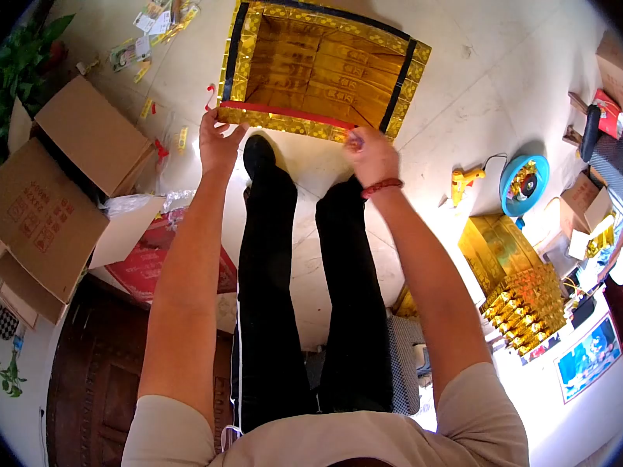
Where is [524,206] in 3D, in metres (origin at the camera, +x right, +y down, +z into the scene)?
(1.093, -0.150, 0.857)

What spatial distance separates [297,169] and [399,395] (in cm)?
74.3

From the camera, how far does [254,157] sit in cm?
67.8

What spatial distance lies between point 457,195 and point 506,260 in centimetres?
37.5

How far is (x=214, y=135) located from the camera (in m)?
0.35

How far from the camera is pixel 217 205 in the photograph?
324mm

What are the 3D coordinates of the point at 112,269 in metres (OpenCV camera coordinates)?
(-1.238, 0.214, 1.091)

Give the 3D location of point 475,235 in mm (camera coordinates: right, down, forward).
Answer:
(789, 5, 958)

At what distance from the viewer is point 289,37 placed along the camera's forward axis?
48.4 centimetres

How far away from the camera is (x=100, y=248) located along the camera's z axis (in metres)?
0.55

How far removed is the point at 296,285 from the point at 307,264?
19.5cm

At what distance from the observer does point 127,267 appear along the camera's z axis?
42.54 inches

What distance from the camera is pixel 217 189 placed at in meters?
0.33

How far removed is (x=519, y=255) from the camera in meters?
0.77

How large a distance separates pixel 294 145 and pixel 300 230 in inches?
14.30

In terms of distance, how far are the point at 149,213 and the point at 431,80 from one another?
100.3cm

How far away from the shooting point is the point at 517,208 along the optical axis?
870 millimetres
